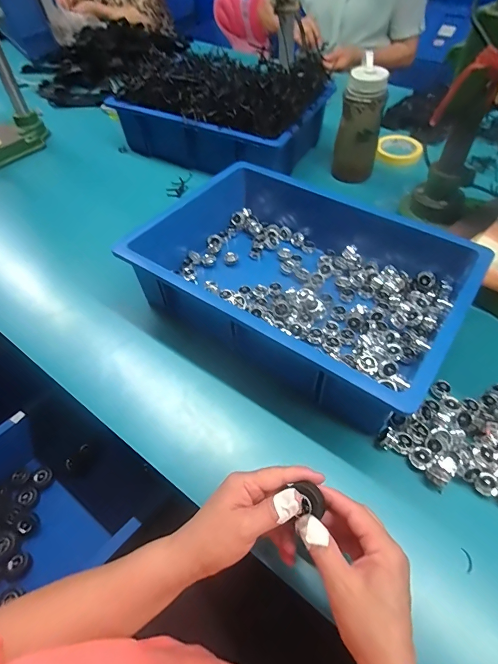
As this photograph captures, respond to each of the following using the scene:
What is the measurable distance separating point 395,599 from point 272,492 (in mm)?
124

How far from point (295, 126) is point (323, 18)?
1018 millimetres

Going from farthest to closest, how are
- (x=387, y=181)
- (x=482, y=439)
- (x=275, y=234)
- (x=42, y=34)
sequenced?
(x=42, y=34)
(x=387, y=181)
(x=275, y=234)
(x=482, y=439)

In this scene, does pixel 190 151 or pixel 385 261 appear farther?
pixel 190 151

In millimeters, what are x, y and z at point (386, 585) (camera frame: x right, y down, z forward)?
(104, 193, 285)

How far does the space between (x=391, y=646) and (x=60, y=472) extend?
62.3 centimetres

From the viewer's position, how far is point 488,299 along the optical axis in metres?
0.620

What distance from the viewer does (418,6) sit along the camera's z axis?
1387mm

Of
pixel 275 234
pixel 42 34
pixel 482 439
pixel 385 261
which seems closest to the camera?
pixel 482 439

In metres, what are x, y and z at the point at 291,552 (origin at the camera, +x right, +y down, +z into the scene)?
(0.039, 0.203, 0.346)

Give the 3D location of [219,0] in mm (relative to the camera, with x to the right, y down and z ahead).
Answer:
(-149, -1665, 1886)

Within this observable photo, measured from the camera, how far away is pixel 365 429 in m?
0.468

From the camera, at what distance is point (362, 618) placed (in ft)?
0.914

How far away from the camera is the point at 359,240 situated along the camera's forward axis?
2.166 ft

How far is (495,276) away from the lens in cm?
58.4

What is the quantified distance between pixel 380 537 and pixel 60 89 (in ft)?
4.684

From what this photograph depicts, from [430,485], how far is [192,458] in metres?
0.280

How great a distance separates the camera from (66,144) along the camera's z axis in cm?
101.5

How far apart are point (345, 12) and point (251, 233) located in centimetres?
126.9

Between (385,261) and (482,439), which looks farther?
(385,261)

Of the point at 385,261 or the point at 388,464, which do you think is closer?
the point at 388,464

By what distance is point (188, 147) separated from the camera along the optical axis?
2.866 feet

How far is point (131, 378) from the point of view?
52.5 cm
